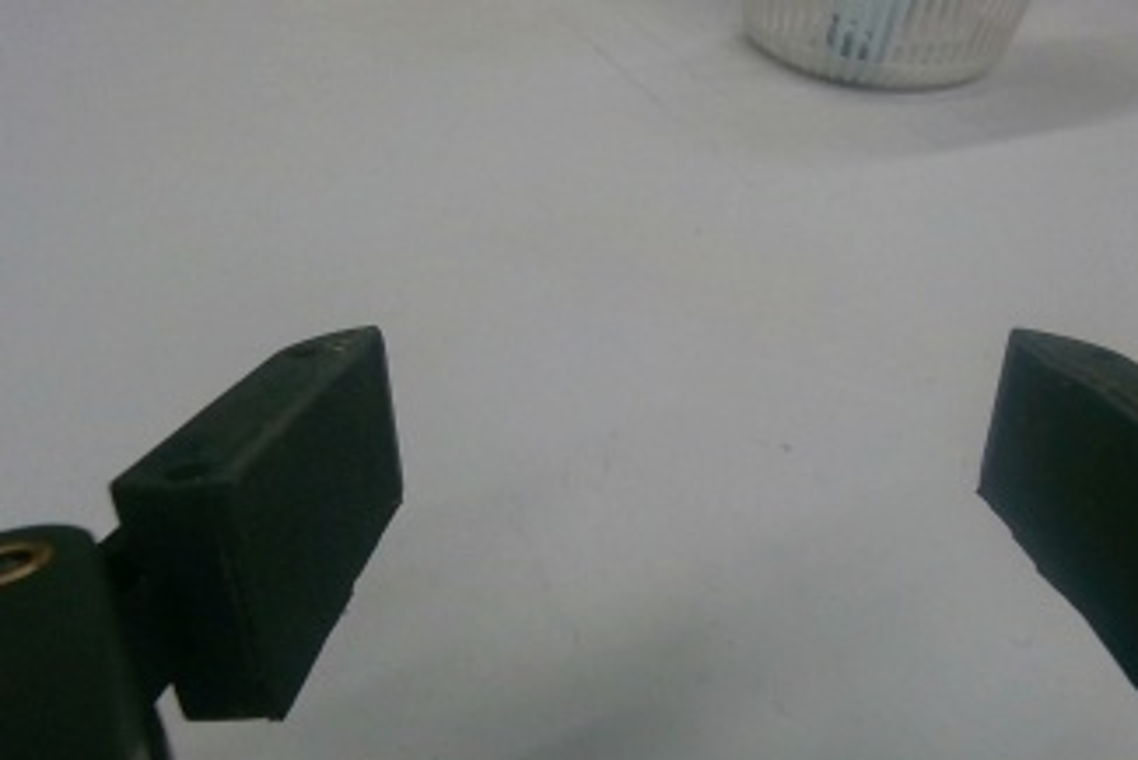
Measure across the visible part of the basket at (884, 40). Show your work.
True size ≈ 11.4 cm
Opposite edges: (751, 45), (1010, 45)
Size in pixels = 1010 - 751 = 259 px
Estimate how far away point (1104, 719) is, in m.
0.135
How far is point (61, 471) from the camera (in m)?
0.147
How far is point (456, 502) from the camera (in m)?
0.152
